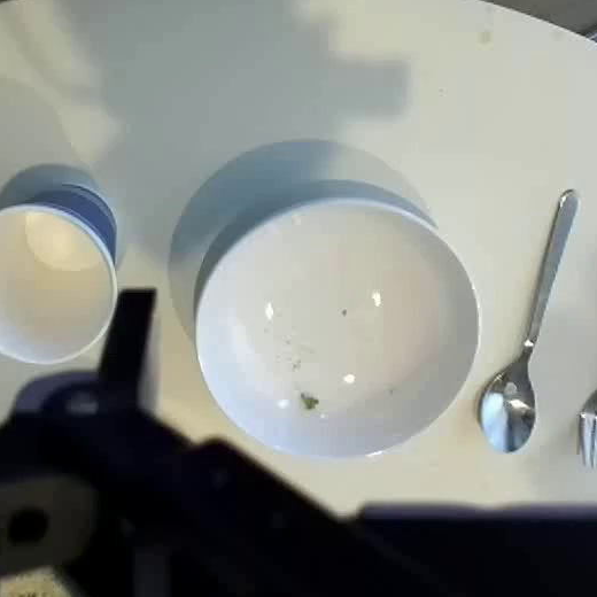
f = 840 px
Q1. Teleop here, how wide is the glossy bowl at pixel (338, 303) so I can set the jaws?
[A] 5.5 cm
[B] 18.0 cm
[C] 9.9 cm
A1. [B]

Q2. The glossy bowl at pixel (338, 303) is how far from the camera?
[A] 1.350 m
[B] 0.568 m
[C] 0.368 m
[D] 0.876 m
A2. [B]

